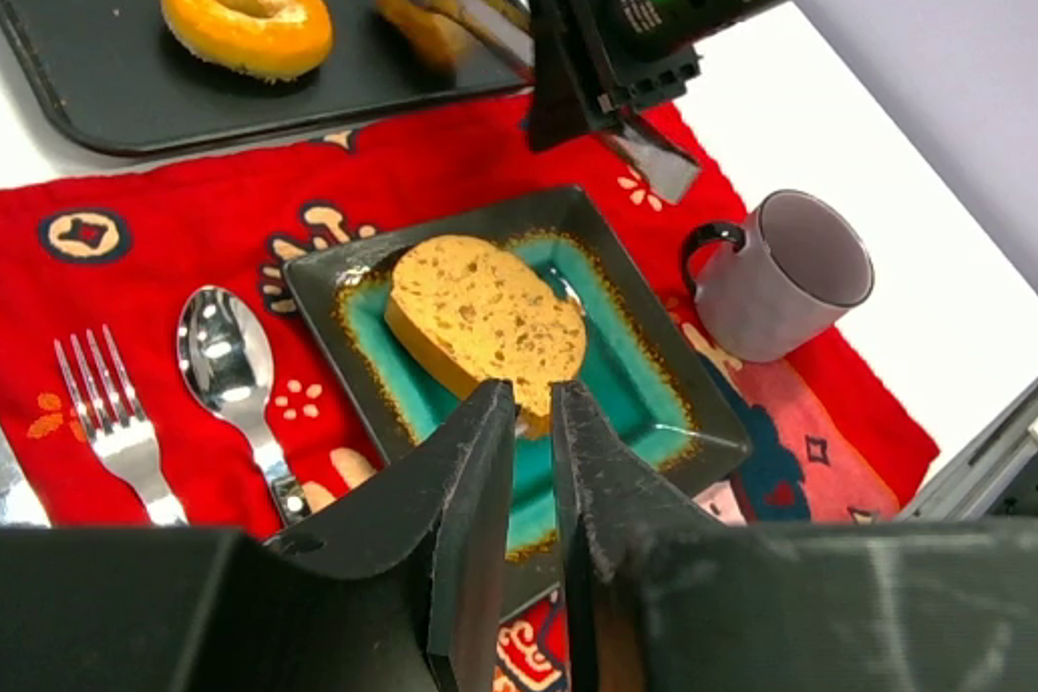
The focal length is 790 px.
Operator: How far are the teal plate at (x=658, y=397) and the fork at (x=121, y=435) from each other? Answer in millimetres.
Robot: 281 mm
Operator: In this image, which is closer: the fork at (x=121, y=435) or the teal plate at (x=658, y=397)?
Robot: the fork
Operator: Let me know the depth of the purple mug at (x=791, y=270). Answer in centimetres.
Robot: 51.8 cm
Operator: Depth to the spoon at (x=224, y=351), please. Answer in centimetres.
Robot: 36.2 cm
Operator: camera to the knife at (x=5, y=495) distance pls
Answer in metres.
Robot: 0.307 m
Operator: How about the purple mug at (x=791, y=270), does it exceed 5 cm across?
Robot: yep
